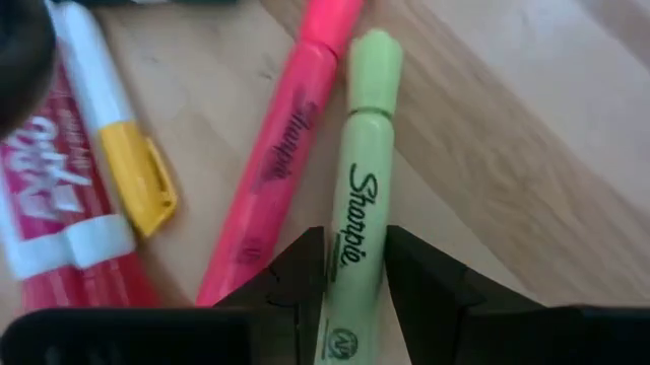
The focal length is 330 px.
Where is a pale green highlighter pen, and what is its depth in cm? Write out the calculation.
Pixel: (348, 330)
Opposite edges: (336, 195), (388, 201)
Span in pixels = √((388 - 336)² + (201 - 195)²) = 52 px
True span ≈ 1.6 cm
Distance from the camera = focal length · true span / span in pixels = 330 · 1.6 / 52 = 10.2 cm
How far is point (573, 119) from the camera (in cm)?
11.8
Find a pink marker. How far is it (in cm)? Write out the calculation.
Pixel: (242, 254)
Opposite edges: (255, 143), (305, 162)
Span in pixels = √((305 - 255)² + (162 - 143)²) = 53 px
True span ≈ 1.7 cm
Distance from the camera = focal length · true span / span in pixels = 330 · 1.7 / 53 = 10.6 cm
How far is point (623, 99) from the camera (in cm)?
11.9
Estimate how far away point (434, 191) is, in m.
0.115
